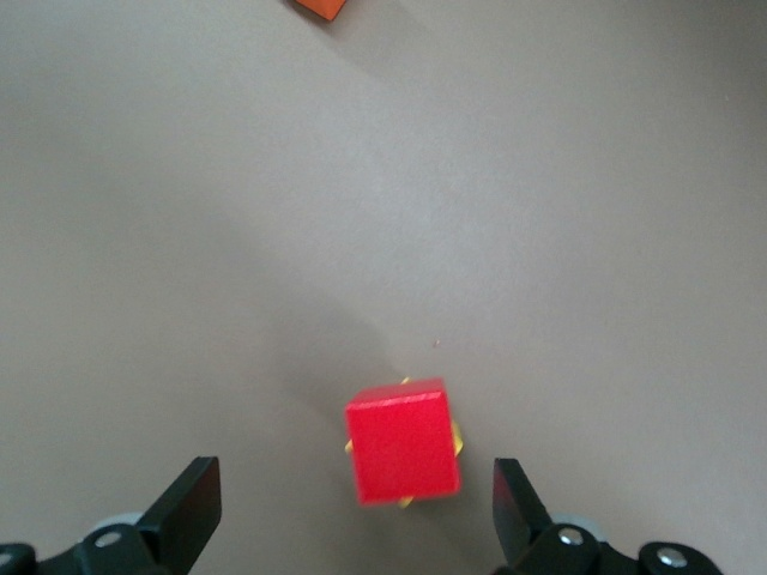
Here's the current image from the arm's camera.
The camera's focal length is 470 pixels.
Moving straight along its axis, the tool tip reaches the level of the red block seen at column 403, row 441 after 56 mm.
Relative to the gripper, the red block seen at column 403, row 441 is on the right.
